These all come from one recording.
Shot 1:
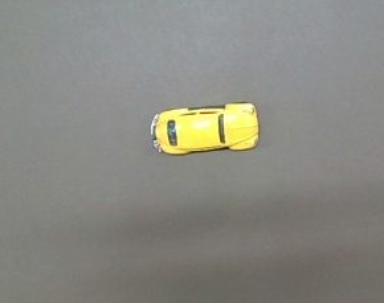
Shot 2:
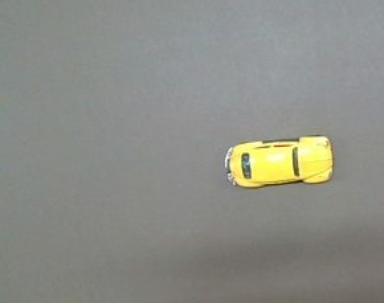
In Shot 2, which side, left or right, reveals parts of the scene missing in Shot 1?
left
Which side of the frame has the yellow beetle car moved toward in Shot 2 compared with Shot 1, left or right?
right
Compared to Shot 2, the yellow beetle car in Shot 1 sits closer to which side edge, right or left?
left
